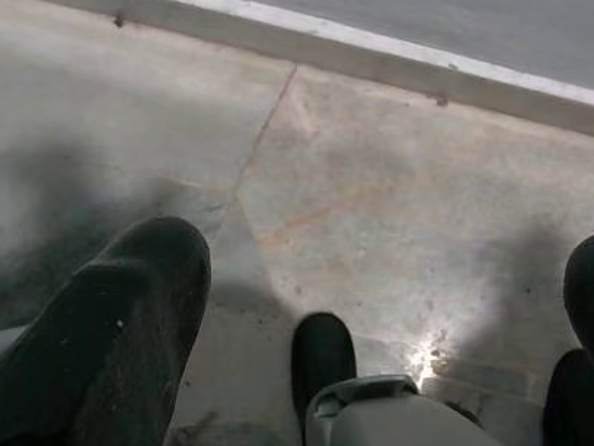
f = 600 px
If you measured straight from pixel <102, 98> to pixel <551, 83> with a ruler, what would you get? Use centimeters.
49.8cm

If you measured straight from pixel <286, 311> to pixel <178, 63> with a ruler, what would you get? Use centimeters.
31.2cm

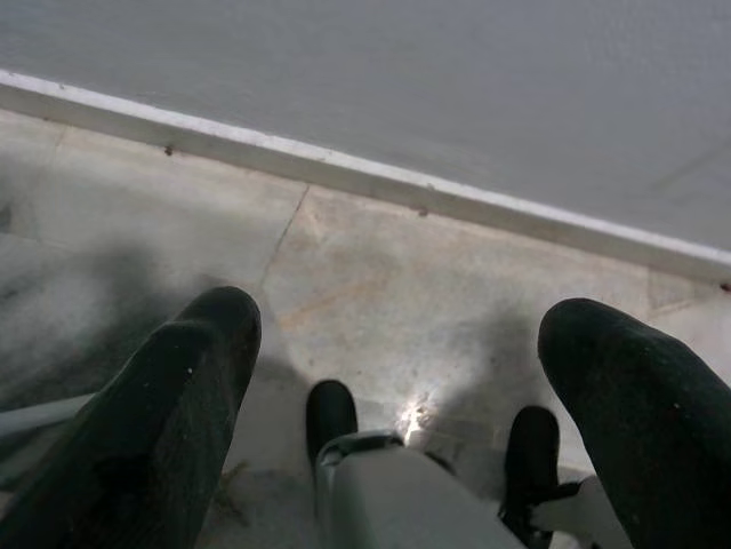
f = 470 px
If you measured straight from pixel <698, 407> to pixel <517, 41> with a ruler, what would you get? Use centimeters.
36.9cm

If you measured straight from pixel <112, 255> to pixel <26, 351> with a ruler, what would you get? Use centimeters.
16.5cm

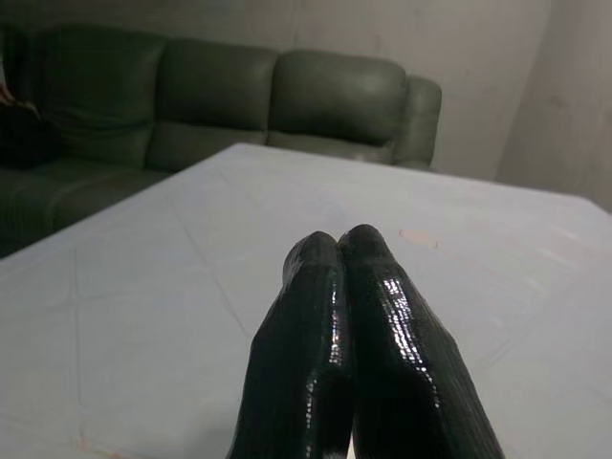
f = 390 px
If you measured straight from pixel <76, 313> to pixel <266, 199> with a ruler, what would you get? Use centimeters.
33.5cm

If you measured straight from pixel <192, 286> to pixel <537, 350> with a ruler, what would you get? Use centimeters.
30.5cm

